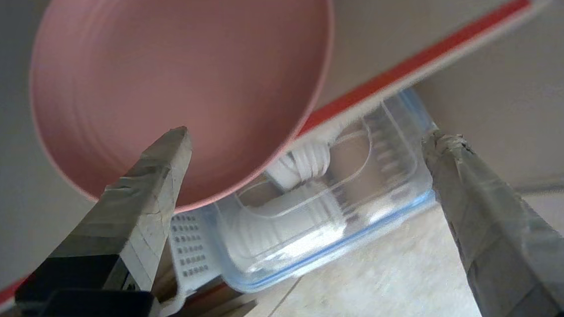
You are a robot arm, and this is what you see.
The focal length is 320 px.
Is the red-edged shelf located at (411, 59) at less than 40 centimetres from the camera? yes
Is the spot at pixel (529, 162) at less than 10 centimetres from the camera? no
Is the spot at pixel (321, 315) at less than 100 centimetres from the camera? yes
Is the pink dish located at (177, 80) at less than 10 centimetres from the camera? no
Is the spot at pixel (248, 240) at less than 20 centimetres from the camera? no
